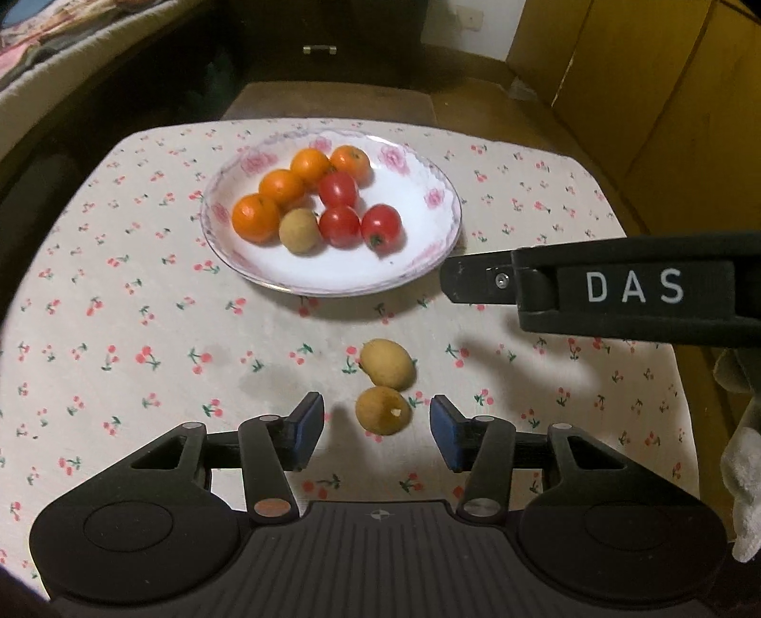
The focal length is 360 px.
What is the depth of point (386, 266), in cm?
24.0
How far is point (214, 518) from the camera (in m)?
0.053
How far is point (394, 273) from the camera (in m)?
0.231
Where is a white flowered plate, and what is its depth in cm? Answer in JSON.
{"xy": [408, 183], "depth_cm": 28.4}
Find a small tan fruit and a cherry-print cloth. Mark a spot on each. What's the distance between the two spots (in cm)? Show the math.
Small tan fruit: pixel (381, 410), depth ≈ 18.0 cm
Cherry-print cloth: pixel (131, 335), depth ≈ 19.3 cm
Difference in the image plane ≈ 16.9 cm
Depth difference = 19.3 − 18.0 = 1.3 cm
Total distance = √(difference in the image plane² + depth difference²) = √(16.9² + 1.3²) = 16.9 cm
